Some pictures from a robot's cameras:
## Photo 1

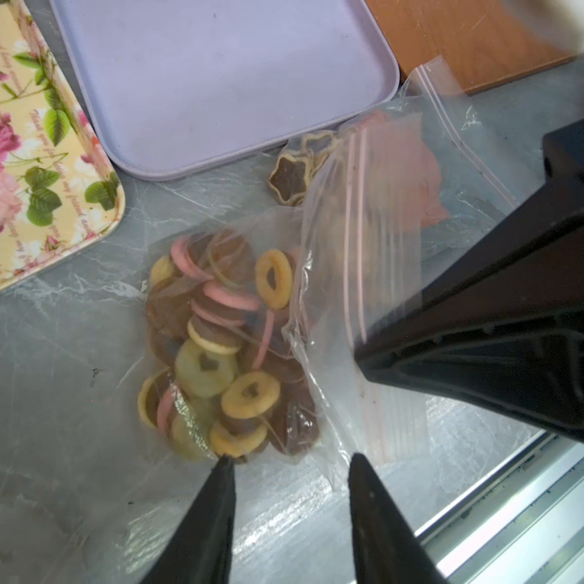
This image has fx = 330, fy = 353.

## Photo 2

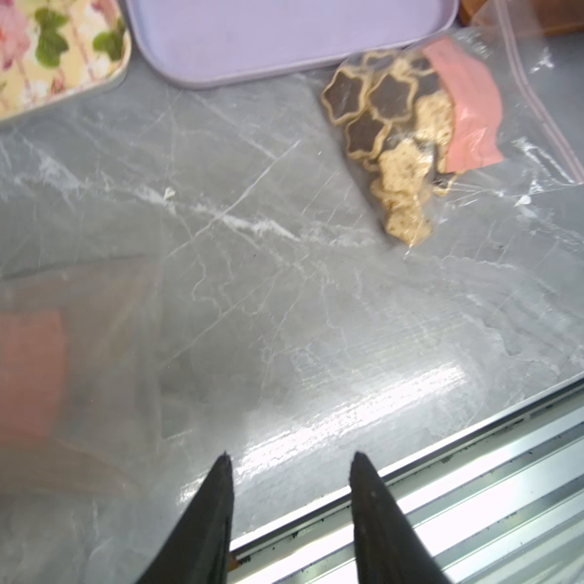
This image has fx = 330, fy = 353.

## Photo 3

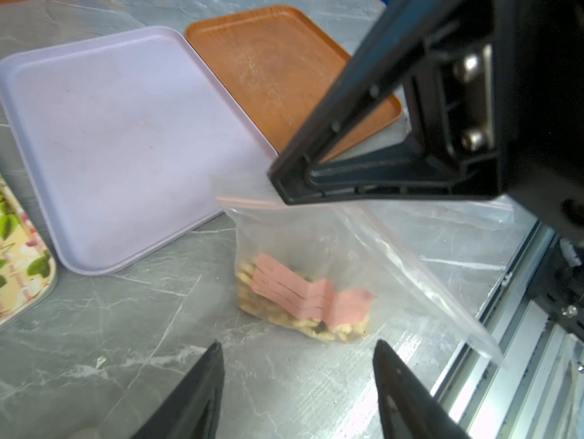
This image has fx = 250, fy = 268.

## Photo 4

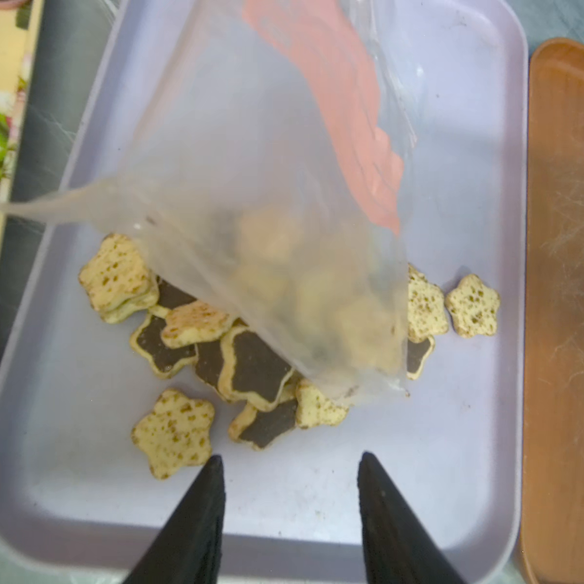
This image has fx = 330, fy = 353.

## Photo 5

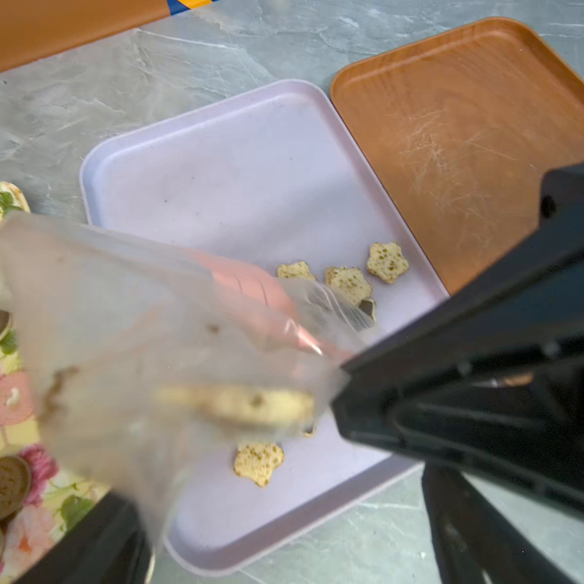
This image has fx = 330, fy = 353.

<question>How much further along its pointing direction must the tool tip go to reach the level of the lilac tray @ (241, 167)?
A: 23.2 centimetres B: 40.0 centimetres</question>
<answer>A</answer>
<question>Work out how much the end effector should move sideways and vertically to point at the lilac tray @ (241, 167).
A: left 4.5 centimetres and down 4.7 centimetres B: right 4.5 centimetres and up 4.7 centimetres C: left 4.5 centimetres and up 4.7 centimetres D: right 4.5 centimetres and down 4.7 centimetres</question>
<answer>C</answer>
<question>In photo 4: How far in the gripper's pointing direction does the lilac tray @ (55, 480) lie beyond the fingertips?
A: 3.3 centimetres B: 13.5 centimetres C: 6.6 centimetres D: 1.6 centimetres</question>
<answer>D</answer>
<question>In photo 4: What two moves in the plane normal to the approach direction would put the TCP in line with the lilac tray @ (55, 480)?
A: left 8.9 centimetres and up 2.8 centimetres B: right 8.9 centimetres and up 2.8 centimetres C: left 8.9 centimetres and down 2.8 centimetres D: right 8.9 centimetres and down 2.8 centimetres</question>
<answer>C</answer>
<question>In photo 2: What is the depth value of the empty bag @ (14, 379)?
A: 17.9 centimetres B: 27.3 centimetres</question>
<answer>A</answer>
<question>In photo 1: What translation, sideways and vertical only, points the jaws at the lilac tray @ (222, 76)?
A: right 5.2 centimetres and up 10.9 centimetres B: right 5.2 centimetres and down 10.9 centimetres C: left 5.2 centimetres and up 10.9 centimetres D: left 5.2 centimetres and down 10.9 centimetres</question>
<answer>C</answer>
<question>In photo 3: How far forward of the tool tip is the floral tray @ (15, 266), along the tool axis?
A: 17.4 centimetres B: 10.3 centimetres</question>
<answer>B</answer>
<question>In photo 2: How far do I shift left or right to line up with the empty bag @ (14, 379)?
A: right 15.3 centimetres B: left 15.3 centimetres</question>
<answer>B</answer>
